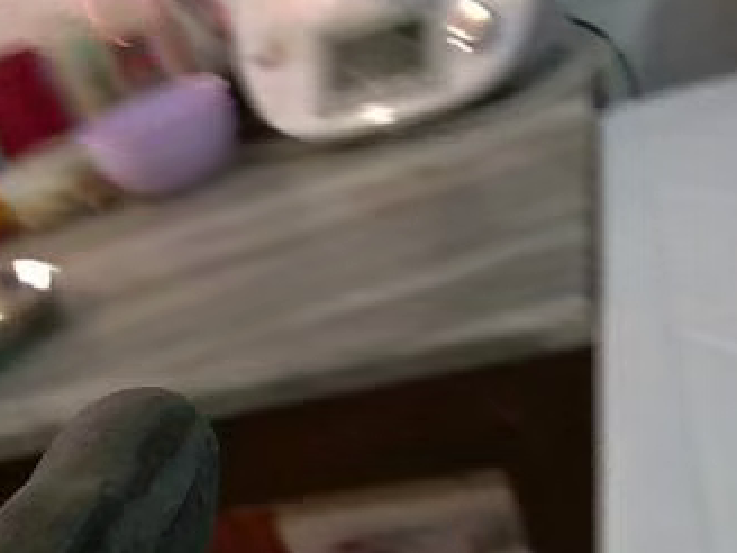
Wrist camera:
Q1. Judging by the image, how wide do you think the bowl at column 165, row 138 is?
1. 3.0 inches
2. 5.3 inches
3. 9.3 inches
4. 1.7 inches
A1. 2

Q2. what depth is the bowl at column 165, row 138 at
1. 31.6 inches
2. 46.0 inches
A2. 1

